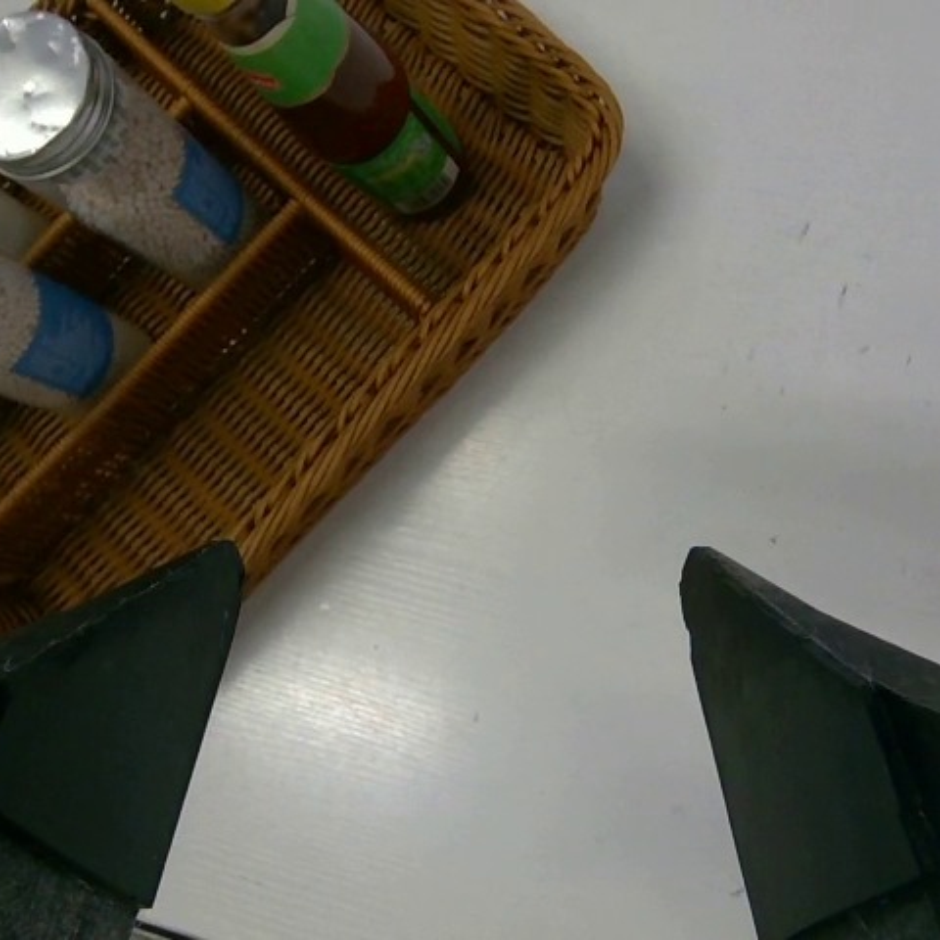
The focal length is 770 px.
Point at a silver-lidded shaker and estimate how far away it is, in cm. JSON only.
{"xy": [46, 106], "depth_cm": 26.7}
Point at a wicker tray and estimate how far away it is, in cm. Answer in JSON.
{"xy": [237, 439], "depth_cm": 40.0}
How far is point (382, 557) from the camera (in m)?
0.386
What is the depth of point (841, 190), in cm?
37.1
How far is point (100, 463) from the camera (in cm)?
38.2
